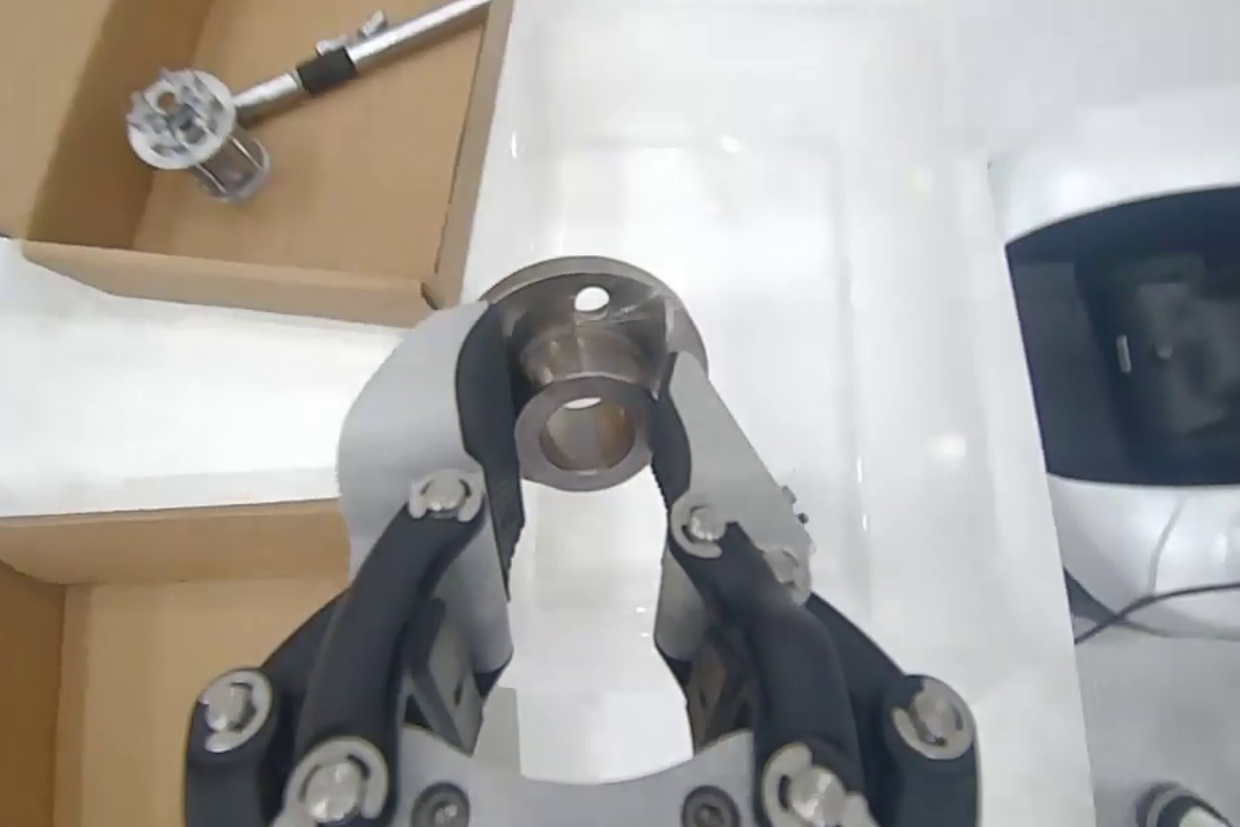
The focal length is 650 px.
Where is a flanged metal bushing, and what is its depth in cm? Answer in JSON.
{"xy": [593, 331], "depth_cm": 13.7}
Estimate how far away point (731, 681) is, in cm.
8.0
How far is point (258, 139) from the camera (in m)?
0.390
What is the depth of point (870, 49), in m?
0.389
